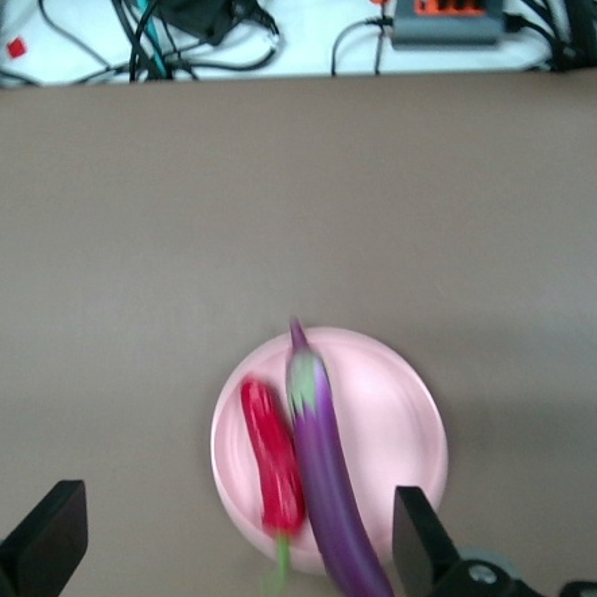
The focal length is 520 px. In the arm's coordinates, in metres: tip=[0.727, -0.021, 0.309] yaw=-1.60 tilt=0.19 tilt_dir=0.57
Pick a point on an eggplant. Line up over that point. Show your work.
Eggplant: at (330, 489)
Going straight down, the gripper lands at: (297, 418)
Error right in the image ≈ 0.025 m
Error up in the image ≈ -0.055 m
Image right, in the arm's axes = (cos(yaw), sin(yaw)) = (cos(-1.60), sin(-1.60)) = (-0.029, -1.000)
Image up, in the arm's axes = (-sin(yaw), cos(yaw)) = (1.000, -0.029)
Move = error right × image right + error up × image up = 0.025 × (-0.029, -1.000) + (-0.055) × (1.000, -0.029) = (-0.056, -0.023) m
Goal = tip + move = (0.727, -0.021) + (-0.056, -0.023) = (0.671, -0.044) m
Distance to move = √((-0.056)² + (-0.023)²) = 0.061 m
Already lined up (within 0.02 m)? 0.061 ≥ 0.02, so no
